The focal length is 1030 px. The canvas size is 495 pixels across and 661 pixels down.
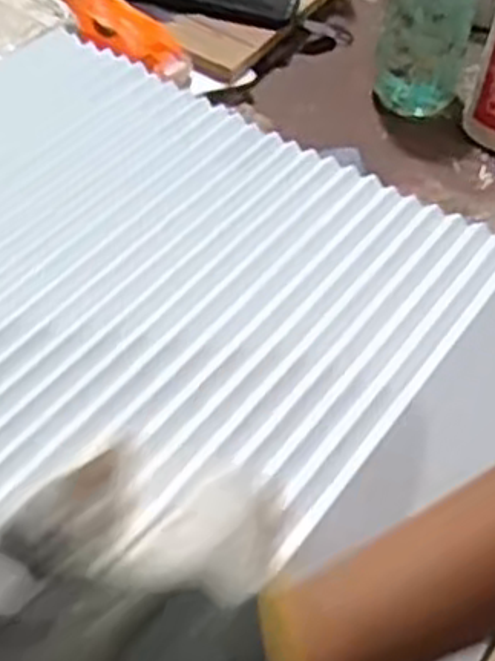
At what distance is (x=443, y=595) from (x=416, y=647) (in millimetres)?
23

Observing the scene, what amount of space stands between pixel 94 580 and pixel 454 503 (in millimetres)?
172

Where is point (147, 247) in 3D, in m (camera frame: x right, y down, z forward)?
(-0.063, -0.053, 0.650)

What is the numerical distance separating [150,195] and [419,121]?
1.059ft

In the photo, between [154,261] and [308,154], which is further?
[308,154]

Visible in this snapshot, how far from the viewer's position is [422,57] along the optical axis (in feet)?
2.864

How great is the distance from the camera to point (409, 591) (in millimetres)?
429

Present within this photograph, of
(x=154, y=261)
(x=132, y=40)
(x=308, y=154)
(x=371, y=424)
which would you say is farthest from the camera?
(x=132, y=40)

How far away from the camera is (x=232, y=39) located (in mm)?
916

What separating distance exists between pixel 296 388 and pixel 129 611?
0.556 feet

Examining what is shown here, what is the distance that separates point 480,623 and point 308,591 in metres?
0.072

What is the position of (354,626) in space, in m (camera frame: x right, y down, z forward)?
(0.043, 0.117, 0.428)

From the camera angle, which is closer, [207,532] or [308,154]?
[207,532]

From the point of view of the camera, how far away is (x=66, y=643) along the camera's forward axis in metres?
0.455

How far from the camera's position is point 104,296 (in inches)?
24.44

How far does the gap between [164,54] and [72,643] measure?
21.81 inches

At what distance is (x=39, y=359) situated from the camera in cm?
58.8

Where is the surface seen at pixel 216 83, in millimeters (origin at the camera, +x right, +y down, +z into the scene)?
(-28, -221, 908)

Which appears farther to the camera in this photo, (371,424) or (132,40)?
(132,40)

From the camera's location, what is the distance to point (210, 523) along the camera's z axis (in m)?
0.503

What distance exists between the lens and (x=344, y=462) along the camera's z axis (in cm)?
54.6

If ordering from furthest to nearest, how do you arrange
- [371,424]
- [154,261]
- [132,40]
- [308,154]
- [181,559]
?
1. [132,40]
2. [308,154]
3. [154,261]
4. [371,424]
5. [181,559]

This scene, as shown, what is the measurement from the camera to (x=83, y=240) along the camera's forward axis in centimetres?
65.8
